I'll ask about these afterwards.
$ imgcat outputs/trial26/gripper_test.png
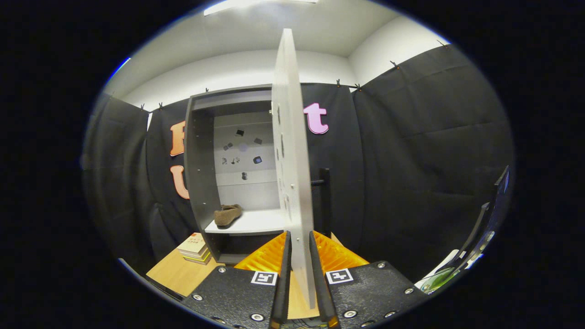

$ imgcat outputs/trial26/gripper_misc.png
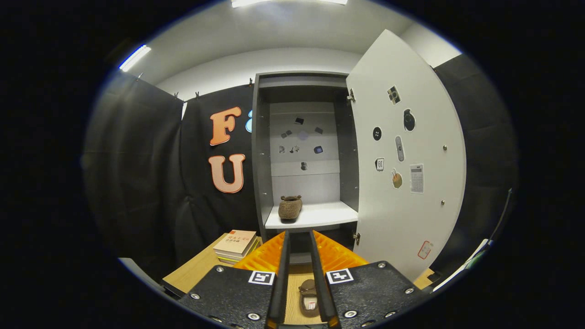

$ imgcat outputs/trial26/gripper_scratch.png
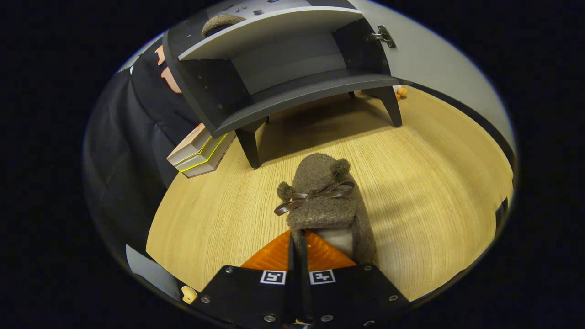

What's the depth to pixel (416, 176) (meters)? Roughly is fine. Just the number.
0.17
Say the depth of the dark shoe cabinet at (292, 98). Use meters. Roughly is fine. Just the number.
0.20
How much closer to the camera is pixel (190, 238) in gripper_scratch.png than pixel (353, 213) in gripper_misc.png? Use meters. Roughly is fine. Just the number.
0.30
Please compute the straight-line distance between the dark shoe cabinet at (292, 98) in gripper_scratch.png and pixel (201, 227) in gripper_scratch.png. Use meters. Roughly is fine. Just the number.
0.33
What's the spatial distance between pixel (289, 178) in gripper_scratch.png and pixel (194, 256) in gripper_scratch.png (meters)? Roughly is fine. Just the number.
0.27
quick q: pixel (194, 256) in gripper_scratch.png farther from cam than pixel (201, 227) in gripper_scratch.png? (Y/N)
N
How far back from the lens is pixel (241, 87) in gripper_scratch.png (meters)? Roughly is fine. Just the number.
0.38
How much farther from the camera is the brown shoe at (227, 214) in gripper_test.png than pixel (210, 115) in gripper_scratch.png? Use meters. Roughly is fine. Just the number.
0.32
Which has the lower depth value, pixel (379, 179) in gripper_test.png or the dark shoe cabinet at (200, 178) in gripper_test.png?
dark shoe cabinet at (200, 178) in gripper_test.png
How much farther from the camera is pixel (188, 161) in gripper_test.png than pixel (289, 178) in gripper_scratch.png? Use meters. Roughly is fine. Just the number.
0.19
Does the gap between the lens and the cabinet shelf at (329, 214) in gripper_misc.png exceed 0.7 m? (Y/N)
N
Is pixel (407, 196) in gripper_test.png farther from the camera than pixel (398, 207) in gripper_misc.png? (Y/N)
Y
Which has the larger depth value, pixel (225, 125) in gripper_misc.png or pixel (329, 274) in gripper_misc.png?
pixel (225, 125) in gripper_misc.png
